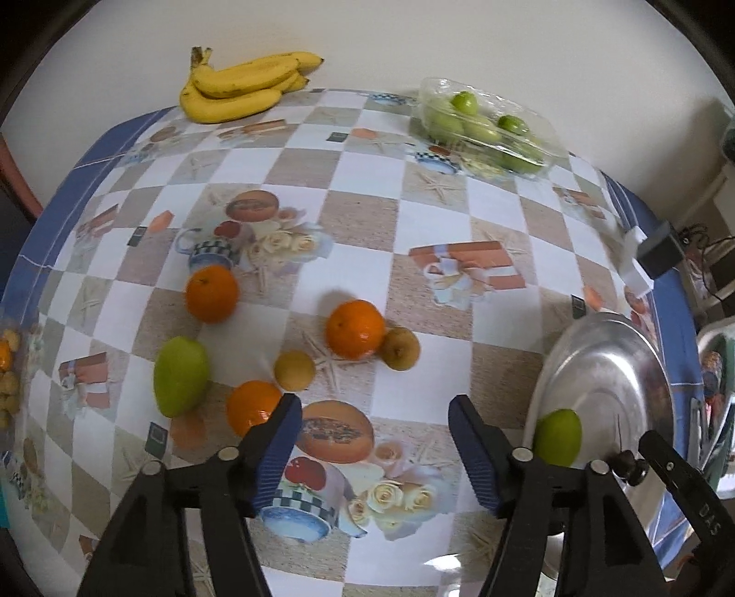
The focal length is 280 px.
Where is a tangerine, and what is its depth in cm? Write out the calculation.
Pixel: (356, 326)
Endpoints: (331, 348), (378, 311)
Span in the image = √((378 - 331)² + (348 - 311)²) = 60 px
Actual span ≈ 3.6 cm
Depth = focal length × actual span / span in the image = 280 × 3.6 / 60 = 16.8 cm
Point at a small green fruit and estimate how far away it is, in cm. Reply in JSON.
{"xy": [465, 102], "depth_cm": 27.6}
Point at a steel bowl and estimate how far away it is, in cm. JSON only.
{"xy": [603, 369], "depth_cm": 19.7}
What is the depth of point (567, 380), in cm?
19.0
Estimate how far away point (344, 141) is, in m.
0.268
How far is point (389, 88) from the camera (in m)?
0.327
